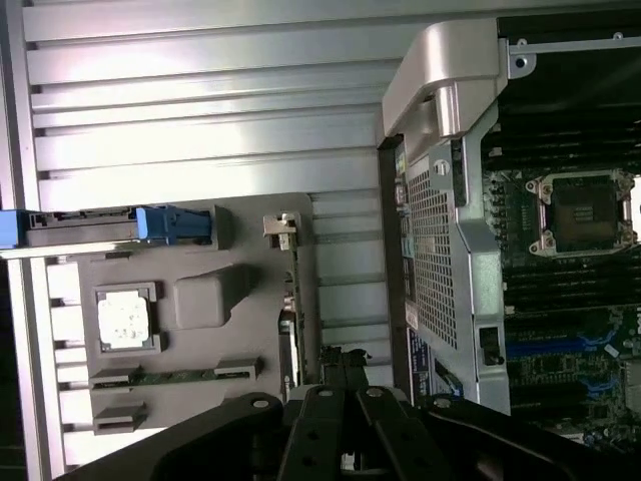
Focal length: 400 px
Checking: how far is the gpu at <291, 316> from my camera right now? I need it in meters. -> Around 0.297 meters.
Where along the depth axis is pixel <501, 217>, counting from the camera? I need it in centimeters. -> Around 35.2 centimeters.
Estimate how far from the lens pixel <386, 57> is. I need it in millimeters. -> Around 364 millimeters.
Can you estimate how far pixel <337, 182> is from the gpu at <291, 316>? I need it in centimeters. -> Around 13.8 centimeters.
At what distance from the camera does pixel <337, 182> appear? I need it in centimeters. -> Around 36.9 centimeters.
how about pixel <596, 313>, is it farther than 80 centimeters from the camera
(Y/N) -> N.
